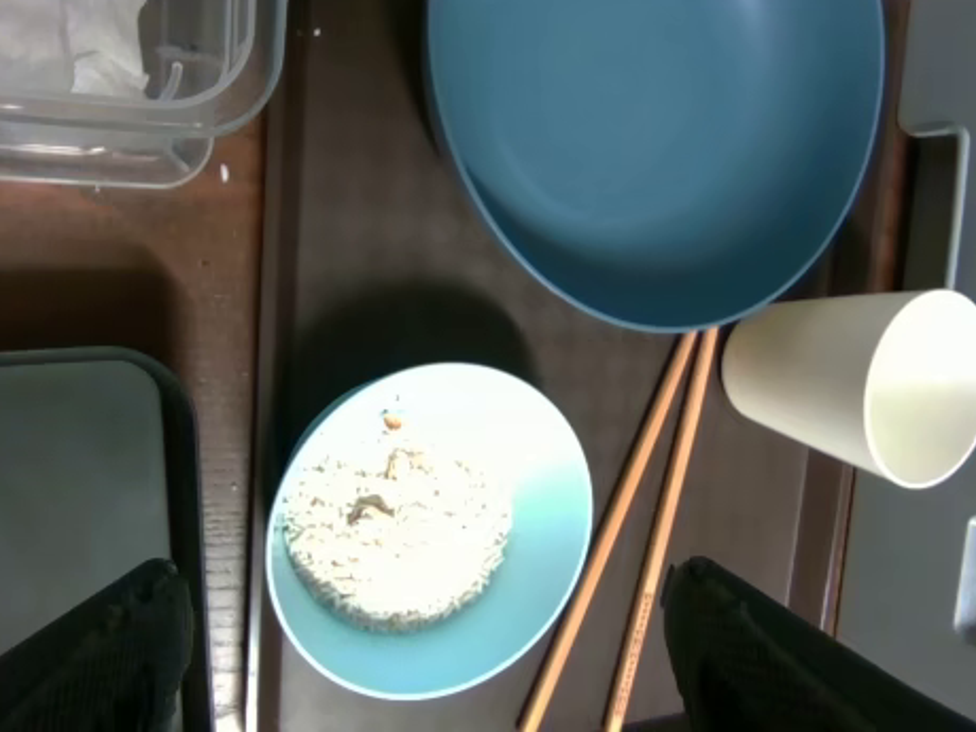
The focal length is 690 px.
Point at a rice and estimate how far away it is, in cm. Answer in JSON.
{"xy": [397, 518], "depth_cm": 26.9}
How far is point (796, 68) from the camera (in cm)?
29.6
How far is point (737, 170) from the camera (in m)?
0.305
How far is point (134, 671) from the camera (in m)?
0.064
